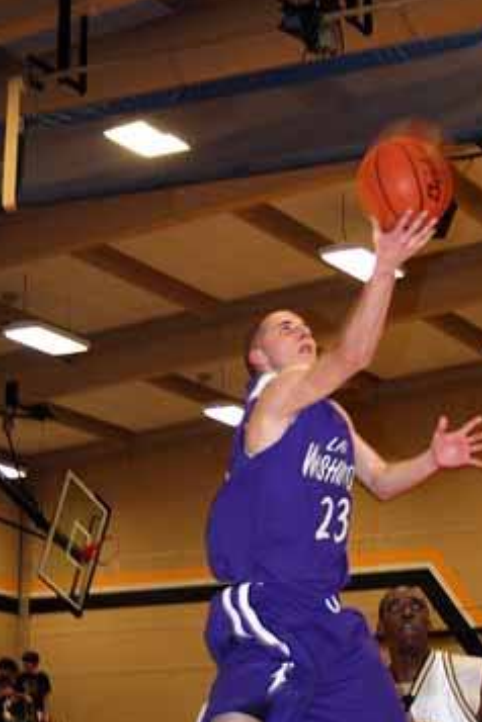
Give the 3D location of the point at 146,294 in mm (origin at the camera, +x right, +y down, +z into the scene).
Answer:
(-1171, -832, 23211)

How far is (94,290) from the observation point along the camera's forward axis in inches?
902

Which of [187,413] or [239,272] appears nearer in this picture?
[239,272]

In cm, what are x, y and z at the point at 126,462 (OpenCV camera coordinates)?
(-180, 159, 2929)

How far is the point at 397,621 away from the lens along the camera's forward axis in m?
7.54

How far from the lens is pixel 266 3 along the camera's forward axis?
16.3 metres

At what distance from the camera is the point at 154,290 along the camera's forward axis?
2289 cm

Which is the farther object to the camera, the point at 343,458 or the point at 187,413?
the point at 187,413

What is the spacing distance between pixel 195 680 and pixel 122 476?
349 centimetres

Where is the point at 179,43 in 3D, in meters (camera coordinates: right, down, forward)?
(-0.54, -2.81, 16.48)

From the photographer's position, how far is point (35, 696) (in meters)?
27.5

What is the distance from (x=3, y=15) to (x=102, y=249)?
227 inches

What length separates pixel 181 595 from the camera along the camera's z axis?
28387mm

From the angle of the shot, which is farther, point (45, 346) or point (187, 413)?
point (187, 413)

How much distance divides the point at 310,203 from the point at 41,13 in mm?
5176

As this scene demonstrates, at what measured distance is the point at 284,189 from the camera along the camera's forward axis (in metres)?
17.9

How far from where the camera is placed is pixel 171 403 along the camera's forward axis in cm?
2750

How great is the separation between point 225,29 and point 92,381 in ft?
29.7

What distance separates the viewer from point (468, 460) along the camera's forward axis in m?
6.78

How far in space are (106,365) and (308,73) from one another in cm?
1426

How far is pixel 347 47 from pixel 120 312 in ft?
26.9

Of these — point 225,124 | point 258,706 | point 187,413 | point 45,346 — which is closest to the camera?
point 258,706

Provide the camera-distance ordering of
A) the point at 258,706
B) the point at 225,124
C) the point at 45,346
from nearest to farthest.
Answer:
1. the point at 258,706
2. the point at 225,124
3. the point at 45,346
